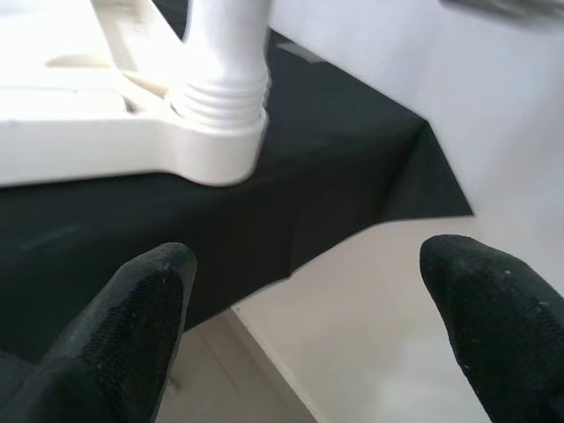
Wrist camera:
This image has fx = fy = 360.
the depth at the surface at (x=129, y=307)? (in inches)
2.7 inches.

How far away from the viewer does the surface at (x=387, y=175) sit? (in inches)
14.1 inches.

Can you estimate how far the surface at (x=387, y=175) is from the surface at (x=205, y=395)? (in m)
0.728 meters.

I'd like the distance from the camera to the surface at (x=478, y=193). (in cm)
34.1 centimeters.

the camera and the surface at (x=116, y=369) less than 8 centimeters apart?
Yes.

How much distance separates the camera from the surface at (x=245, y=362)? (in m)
0.883 meters.

